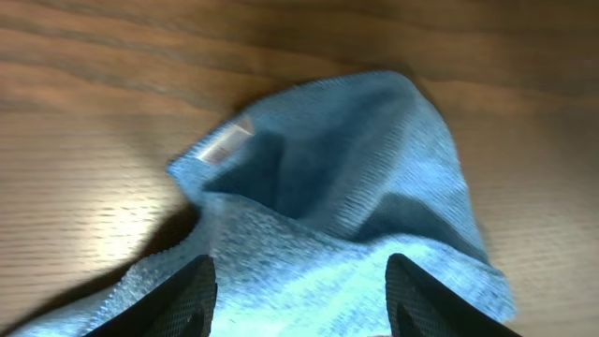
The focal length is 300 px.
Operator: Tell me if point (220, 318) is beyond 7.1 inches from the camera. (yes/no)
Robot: no
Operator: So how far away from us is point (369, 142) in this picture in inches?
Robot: The depth is 5.9 inches.
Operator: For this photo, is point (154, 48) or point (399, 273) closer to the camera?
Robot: That would be point (399, 273).
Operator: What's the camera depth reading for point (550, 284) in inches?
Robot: 8.9 inches or so.
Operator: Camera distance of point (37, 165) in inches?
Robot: Estimated at 5.6 inches.
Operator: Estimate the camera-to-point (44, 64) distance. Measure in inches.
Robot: Point (44, 64) sits about 5.2 inches away.
